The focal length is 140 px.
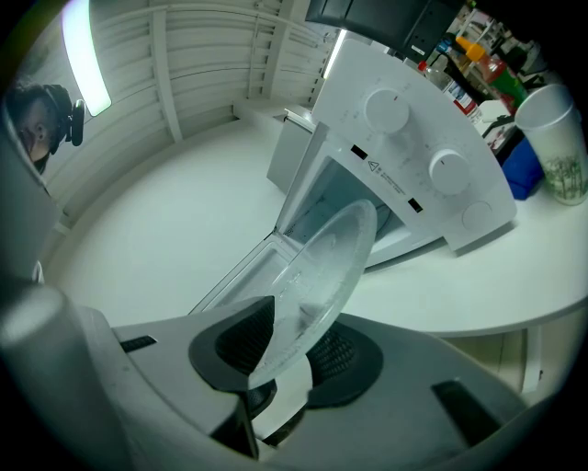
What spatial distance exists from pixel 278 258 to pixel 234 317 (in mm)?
348

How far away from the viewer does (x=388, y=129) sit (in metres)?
0.093

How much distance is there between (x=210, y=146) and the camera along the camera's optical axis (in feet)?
4.225

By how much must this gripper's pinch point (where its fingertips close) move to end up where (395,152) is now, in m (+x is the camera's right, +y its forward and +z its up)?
(0.111, 0.004, 0.137)

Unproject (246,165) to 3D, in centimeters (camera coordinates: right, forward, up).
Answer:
(-46.2, 126.2, 69.1)

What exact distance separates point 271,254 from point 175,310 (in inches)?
35.33

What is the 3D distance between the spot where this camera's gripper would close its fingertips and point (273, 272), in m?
0.304

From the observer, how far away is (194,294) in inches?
30.40

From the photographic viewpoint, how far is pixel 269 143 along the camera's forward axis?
4.812ft

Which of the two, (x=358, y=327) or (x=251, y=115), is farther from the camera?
(x=251, y=115)

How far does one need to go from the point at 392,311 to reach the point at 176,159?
6.388 feet

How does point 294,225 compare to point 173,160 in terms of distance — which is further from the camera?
point 173,160

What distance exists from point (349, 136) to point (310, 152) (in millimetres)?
86

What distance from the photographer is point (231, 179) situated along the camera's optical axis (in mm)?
1161

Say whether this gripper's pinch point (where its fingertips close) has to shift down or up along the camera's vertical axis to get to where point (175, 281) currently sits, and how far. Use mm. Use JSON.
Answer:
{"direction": "down", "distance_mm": 275}

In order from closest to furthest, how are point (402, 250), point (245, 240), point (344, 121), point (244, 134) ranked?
point (344, 121) → point (402, 250) → point (245, 240) → point (244, 134)

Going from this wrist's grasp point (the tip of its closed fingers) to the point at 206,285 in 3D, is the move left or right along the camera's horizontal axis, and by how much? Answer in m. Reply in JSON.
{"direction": "left", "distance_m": 0.576}

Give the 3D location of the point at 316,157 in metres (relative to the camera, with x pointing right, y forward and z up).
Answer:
(0.037, 0.205, 0.123)

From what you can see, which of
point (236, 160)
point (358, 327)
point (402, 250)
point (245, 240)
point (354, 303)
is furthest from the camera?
point (236, 160)

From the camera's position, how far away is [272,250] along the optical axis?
0.416 m

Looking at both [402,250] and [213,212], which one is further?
[213,212]

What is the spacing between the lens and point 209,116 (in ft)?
4.640

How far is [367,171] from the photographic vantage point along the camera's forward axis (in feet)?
0.557

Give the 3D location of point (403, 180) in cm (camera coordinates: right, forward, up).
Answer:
(12.9, 13.1, 6.3)

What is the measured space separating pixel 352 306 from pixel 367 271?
96 mm

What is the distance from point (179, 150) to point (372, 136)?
196.2 centimetres

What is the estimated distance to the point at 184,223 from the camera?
3.046 feet
